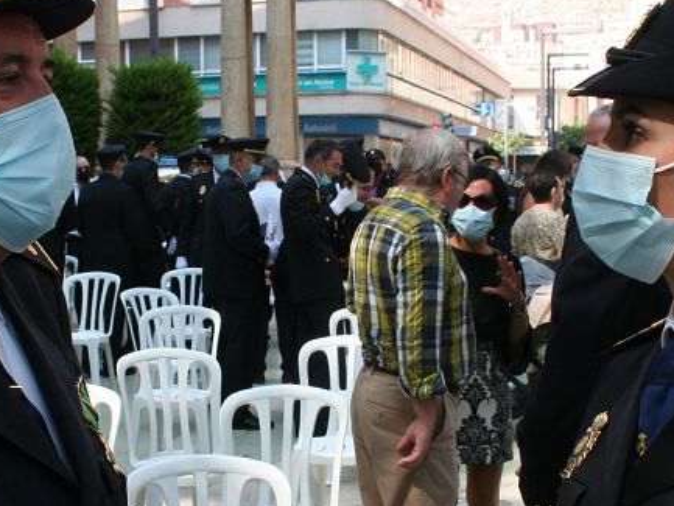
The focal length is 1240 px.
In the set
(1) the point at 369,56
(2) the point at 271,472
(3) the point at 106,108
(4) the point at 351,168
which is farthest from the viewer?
(1) the point at 369,56

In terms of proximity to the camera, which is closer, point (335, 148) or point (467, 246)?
point (467, 246)

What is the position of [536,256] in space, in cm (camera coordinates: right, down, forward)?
(134, 2, 844)

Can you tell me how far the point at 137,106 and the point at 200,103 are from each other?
254 cm

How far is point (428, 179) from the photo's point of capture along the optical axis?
4831 millimetres

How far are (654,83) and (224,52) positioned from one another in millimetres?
27399

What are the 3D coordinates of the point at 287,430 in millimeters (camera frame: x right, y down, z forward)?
(-213, 759, 5275)

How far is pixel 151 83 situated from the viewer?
106ft

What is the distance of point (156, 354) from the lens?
6.35 meters

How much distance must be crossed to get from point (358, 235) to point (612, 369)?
2770mm

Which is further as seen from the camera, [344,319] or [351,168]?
[351,168]

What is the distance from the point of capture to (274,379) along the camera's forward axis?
1284 cm

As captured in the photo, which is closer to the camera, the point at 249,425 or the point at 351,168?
the point at 249,425

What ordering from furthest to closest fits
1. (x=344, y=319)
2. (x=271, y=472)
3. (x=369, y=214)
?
1. (x=344, y=319)
2. (x=369, y=214)
3. (x=271, y=472)

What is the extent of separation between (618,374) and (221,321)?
846 centimetres

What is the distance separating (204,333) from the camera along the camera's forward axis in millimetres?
9132

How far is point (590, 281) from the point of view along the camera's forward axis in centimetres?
292

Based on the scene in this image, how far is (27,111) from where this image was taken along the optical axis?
6.20 ft

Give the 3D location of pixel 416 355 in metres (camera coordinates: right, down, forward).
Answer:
(0.29, 0.38, 4.58)

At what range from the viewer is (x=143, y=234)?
12543 mm

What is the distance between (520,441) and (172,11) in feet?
191

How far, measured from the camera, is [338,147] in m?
15.1

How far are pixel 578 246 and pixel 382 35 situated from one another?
2284 inches
